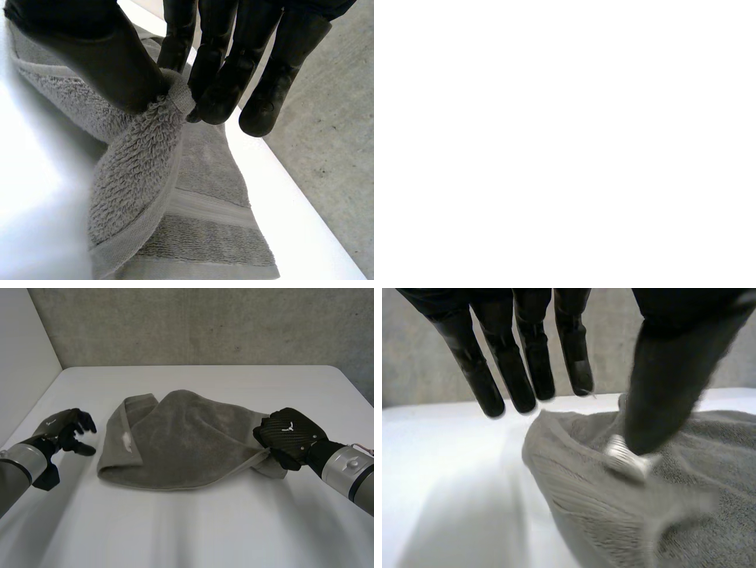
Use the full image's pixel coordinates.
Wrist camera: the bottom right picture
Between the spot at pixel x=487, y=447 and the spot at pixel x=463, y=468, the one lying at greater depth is the spot at pixel x=487, y=447.
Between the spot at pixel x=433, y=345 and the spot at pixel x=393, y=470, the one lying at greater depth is the spot at pixel x=433, y=345.
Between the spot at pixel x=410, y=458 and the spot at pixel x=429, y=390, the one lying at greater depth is the spot at pixel x=429, y=390.
